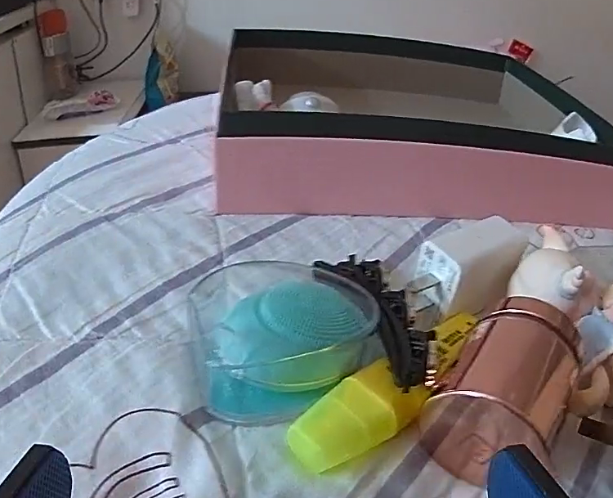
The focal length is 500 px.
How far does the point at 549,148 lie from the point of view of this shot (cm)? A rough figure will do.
28
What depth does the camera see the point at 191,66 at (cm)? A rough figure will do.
141
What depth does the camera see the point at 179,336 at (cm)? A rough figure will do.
20
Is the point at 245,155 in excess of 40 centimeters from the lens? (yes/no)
no
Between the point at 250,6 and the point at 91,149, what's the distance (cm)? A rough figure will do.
117
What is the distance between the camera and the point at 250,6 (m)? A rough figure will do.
1.32
